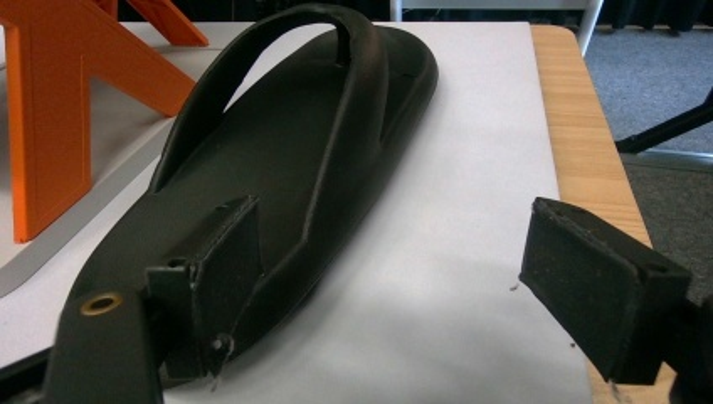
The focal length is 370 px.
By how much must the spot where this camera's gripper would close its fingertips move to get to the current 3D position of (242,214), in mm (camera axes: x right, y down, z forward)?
(-36, -3, -26)

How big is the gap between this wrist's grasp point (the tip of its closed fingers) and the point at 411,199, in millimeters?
74

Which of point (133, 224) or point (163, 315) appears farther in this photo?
point (133, 224)

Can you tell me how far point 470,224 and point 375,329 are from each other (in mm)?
67

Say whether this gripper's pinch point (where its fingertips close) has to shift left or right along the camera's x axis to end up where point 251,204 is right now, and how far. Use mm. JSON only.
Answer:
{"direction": "left", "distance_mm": 35}

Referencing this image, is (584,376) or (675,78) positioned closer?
(584,376)

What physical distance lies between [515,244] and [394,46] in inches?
7.02

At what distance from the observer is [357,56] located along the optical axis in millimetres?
176

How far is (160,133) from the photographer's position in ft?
0.76

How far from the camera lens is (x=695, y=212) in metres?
0.94

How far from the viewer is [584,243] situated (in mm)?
76

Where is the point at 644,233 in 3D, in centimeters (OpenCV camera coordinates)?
(14.3, 1.6, 18.0)

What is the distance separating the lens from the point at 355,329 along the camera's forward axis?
0.447 feet

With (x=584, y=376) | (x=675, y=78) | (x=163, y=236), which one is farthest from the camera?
(x=675, y=78)

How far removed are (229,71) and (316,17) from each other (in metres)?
0.06

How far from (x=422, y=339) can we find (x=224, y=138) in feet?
0.45

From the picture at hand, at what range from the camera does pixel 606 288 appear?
0.07 metres

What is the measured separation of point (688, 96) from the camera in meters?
1.36

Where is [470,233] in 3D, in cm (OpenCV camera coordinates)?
(5.2, 1.4, 16.6)

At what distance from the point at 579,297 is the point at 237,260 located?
7.5cm

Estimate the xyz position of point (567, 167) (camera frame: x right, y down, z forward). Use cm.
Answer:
(12.7, -2.0, 21.8)

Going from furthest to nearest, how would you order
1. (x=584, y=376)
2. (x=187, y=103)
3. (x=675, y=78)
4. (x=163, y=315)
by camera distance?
(x=675, y=78) > (x=187, y=103) > (x=584, y=376) > (x=163, y=315)

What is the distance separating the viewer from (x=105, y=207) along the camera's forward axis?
0.648 feet

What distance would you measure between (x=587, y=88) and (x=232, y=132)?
0.27 meters

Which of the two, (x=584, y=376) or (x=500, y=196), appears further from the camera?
(x=500, y=196)

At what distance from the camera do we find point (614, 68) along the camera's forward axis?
1560 millimetres

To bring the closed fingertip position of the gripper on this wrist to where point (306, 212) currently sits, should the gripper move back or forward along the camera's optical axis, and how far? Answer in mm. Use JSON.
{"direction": "forward", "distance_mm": 27}
